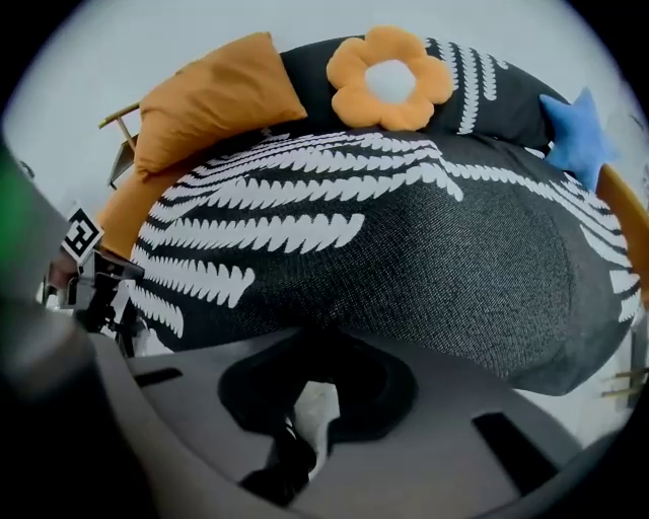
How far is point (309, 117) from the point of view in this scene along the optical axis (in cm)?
36.4

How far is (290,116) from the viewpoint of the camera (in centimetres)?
30.8

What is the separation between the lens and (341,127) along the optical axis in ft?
1.194

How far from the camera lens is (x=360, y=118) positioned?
31.0 cm

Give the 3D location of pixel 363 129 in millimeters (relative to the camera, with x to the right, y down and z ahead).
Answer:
(109, -338, 329)

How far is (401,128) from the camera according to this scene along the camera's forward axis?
0.298 m

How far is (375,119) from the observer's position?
0.301 m

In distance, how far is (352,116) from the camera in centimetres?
31.2

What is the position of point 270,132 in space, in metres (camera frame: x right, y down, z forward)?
(-0.180, -0.430, 0.427)

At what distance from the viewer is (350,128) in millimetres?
345

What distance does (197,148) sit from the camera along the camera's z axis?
0.288 metres
